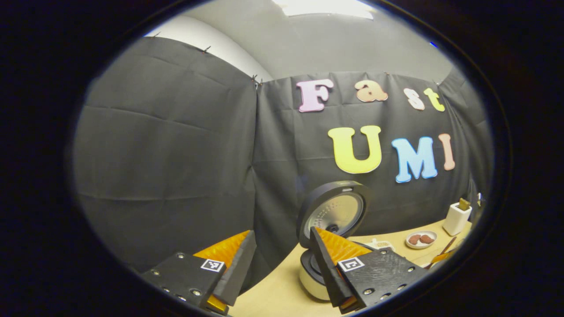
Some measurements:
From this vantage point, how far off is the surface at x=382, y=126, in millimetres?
The camera is 770mm from the surface at x=382, y=126.

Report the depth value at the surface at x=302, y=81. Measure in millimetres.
About 1060mm.

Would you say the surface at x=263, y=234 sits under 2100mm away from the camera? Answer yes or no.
yes

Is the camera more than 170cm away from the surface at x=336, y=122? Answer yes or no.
no

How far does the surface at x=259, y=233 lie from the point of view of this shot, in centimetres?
90.6cm or so.

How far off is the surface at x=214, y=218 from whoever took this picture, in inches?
Somewhere near 24.3in.

